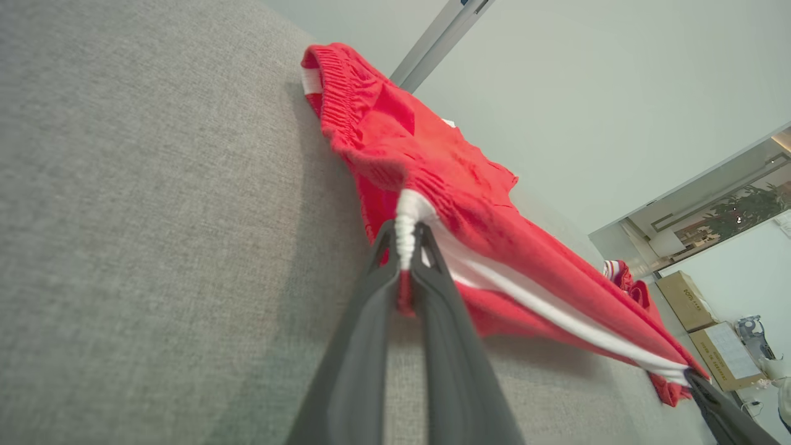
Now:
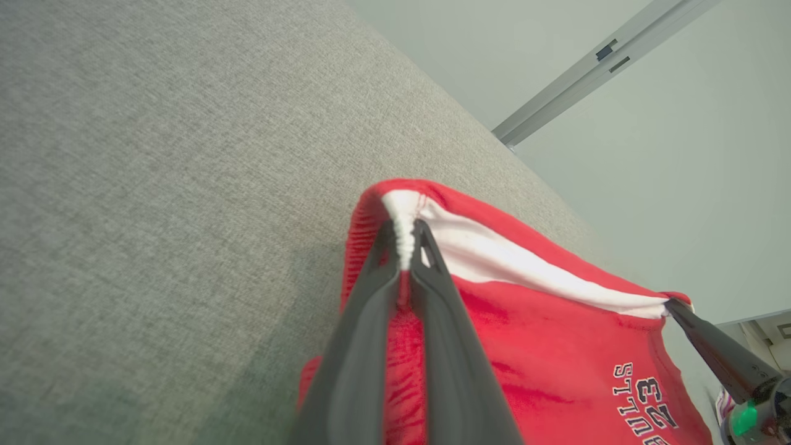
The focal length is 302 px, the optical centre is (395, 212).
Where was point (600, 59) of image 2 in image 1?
[464, 3]
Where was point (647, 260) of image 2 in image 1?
[538, 184]
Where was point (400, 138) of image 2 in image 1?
[257, 69]
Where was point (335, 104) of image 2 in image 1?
[171, 35]
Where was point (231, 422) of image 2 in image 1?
[83, 343]
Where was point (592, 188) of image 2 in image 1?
[480, 129]
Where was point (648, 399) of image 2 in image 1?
hidden
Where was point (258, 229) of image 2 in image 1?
[84, 154]
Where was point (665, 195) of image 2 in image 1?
[539, 123]
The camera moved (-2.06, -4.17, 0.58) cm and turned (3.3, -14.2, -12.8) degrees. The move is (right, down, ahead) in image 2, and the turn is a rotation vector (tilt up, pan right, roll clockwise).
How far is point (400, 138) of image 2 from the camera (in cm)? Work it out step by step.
In image 1: (257, 69)
Lens distortion: small
Corrected for the turn = (257, 69) rotated by (-3.3, 14.2, 12.8) degrees = (371, 81)
Parallax in y = 81 - 138 = -57 px
Pixels from centre = 81 - 212 = -131 px
Depth = (focal length × move down - pixels from centre × move ahead) / parallax = (302 × (-4.17) - (-131) × 0.58) / (-57) = (-1259.34 - (-75.98)) / (-57) = -1183.36 / (-57) = 20.8 cm
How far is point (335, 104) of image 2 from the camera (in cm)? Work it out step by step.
In image 1: (171, 35)
Lens distortion: too large to triangulate
Depth by eye ≈ 18.2 cm
